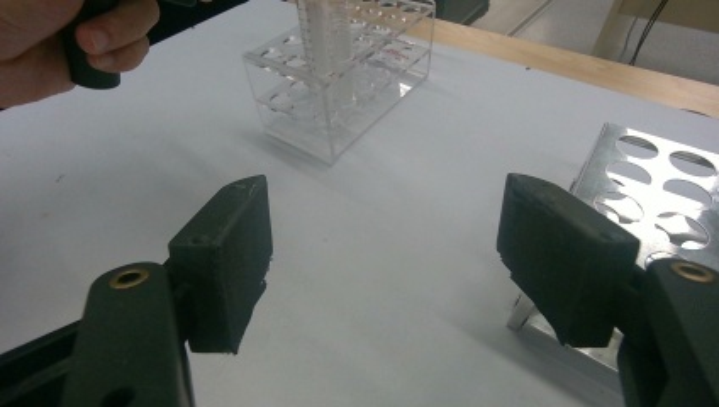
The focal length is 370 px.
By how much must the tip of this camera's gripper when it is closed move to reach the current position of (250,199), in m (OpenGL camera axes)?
(-0.035, 0.010, 0.024)

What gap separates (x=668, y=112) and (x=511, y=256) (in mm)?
327

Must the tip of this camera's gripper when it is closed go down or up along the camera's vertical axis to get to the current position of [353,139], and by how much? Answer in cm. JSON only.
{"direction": "up", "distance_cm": 6.3}

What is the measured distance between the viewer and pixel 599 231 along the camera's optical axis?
73 mm

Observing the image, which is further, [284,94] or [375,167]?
[284,94]

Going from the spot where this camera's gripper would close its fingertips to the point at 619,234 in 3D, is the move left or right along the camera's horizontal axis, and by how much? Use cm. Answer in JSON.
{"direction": "right", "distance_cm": 4.2}

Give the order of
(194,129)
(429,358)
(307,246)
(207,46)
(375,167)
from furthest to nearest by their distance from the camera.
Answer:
(207,46) → (194,129) → (375,167) → (307,246) → (429,358)

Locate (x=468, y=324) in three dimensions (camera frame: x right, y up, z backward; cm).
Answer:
(6.2, -6.7, -20.5)

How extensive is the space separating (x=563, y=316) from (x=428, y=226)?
0.567 ft

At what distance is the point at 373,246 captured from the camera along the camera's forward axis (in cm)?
24.2

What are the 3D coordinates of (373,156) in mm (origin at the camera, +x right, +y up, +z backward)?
(12, 39, -299)

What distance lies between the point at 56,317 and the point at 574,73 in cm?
50.4

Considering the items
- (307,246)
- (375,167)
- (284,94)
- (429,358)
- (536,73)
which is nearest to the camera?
(429,358)

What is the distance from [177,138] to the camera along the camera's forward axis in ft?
1.080

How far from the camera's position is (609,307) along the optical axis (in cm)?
7.4

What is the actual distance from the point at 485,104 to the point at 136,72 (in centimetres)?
37.9

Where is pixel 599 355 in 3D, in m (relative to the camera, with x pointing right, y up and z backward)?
(0.121, -0.076, -0.184)

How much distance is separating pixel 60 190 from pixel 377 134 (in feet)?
0.856

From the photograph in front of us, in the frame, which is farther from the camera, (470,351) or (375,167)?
(375,167)

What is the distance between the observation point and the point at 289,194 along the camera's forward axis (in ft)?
0.912

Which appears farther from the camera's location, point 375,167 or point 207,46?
point 207,46

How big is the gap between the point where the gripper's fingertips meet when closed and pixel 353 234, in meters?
0.138

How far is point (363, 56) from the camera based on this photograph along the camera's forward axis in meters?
0.270

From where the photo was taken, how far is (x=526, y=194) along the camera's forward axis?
9.1 centimetres

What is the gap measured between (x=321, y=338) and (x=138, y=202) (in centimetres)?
18.3

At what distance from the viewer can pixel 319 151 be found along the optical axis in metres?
0.295

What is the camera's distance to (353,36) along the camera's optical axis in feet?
0.958
